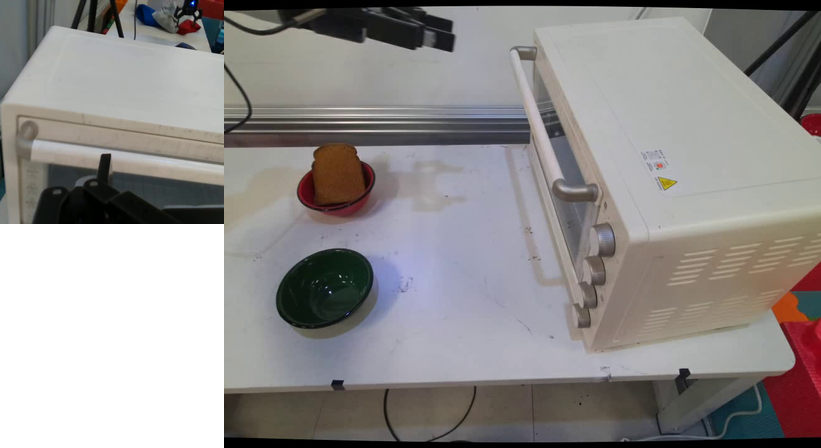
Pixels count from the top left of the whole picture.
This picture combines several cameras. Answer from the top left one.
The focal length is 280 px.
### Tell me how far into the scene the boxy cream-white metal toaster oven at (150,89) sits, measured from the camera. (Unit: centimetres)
44.3 centimetres.

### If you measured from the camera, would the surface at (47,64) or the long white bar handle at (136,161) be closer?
The long white bar handle at (136,161).

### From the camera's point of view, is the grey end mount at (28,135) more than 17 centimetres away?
Yes.

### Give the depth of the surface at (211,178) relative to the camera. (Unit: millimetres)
338 millimetres.

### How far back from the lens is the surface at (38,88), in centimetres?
39.0 centimetres.

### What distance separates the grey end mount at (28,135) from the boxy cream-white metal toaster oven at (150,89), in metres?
0.199 metres.

